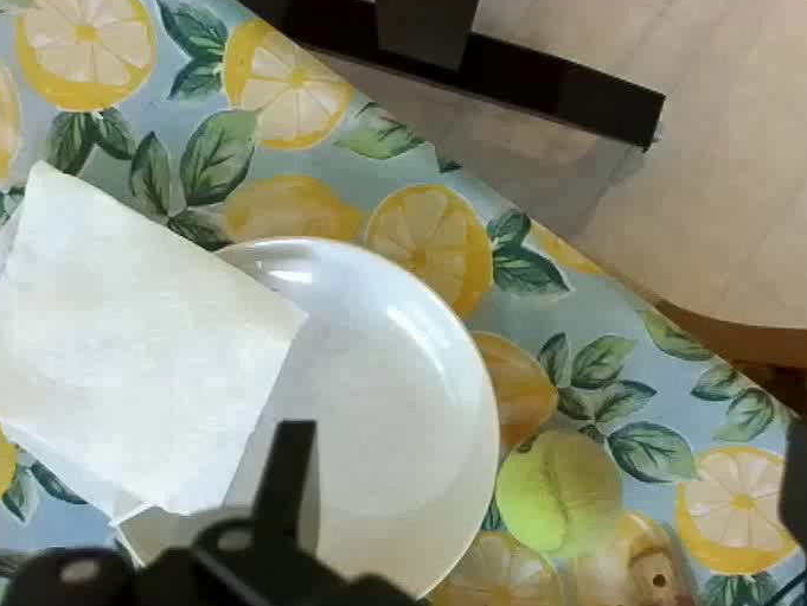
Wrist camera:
Prompt: Give your best guess for how wide the yellow-green ball is. In inches, please. No need to be exact. Number only.
Response: 3

